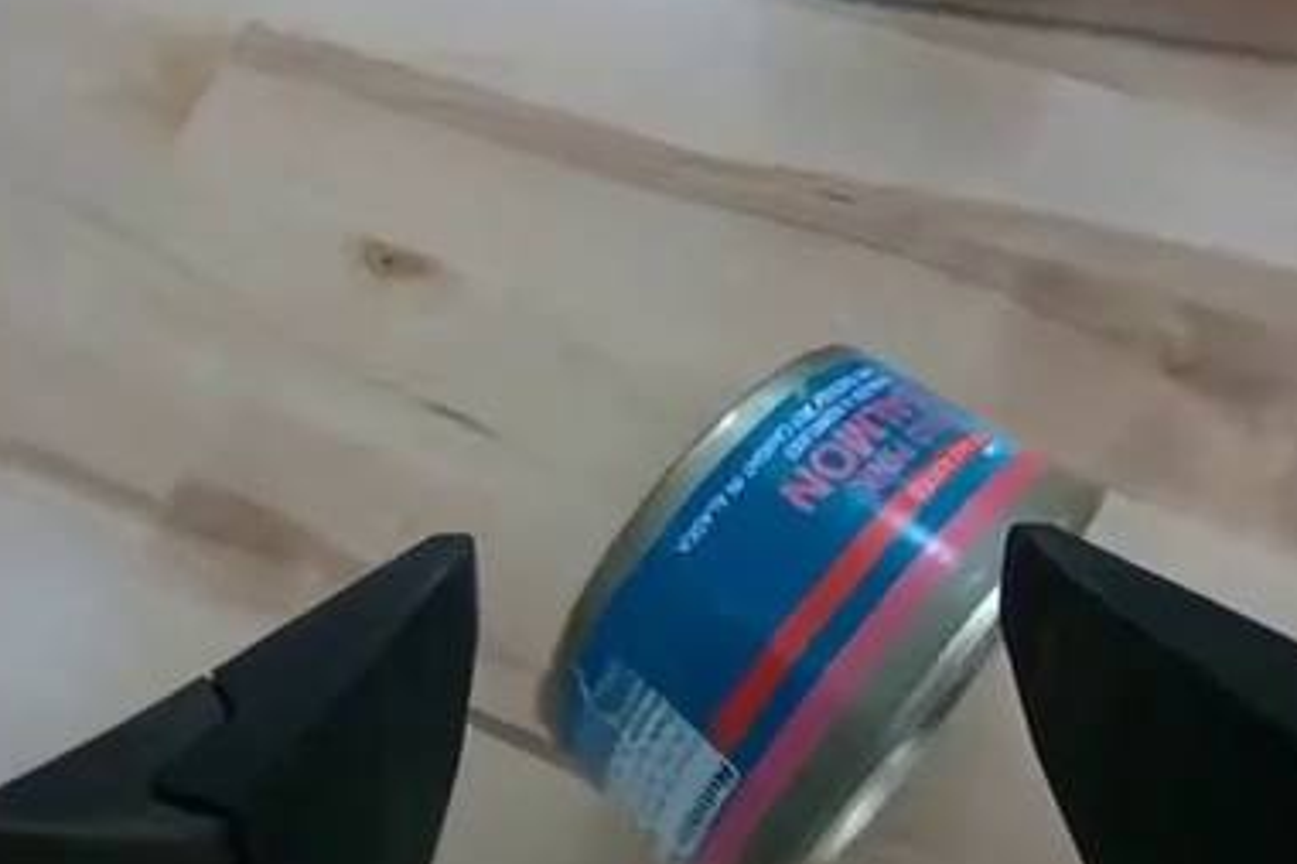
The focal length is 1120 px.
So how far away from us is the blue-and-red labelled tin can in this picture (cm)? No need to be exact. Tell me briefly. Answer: Depth: 13 cm.
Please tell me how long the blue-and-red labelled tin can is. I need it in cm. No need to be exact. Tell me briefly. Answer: Around 7 cm, longest side.
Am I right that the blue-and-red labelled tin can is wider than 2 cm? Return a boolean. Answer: true
